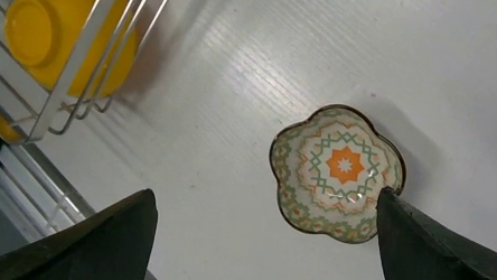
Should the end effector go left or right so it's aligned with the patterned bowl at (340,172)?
It's right for the patterned bowl at (340,172).
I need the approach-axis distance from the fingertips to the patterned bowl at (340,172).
4.9in in the pointing direction.
